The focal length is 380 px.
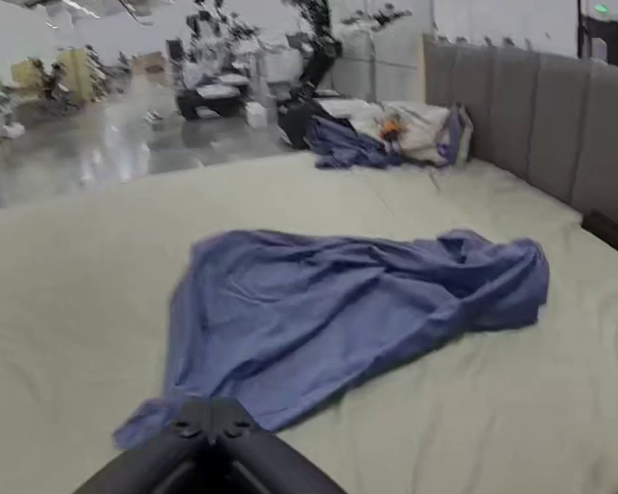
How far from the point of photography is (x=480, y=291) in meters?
0.48

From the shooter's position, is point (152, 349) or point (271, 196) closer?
point (152, 349)

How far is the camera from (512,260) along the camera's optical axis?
0.51 metres

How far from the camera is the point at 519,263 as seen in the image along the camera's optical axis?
1.632 ft

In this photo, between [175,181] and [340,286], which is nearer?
[340,286]

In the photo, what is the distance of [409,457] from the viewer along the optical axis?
0.34 meters

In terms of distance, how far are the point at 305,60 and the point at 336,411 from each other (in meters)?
2.79

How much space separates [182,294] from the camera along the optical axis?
1.716 ft

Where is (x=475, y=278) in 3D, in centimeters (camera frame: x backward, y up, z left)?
(-53.2, -4.5, -24.7)

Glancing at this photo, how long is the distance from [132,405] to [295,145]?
259.5 centimetres

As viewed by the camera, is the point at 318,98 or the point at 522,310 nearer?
the point at 522,310

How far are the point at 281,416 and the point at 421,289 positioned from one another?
0.29 meters

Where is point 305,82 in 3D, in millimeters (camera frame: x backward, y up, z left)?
(-2665, 1222, -18)

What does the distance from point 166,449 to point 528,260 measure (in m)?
0.54

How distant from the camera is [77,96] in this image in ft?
17.87

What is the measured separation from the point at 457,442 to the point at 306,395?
17.3cm

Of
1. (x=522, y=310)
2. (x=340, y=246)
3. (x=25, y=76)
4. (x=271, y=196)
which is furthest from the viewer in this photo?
(x=25, y=76)

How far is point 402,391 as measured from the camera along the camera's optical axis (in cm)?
40.9

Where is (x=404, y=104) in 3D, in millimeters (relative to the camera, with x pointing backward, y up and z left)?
(-1183, 458, -332)

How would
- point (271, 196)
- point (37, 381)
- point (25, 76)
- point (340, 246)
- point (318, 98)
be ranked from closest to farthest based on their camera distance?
1. point (37, 381)
2. point (340, 246)
3. point (271, 196)
4. point (318, 98)
5. point (25, 76)

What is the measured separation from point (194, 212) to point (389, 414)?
613 mm

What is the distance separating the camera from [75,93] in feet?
17.77

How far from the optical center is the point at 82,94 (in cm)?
550.1
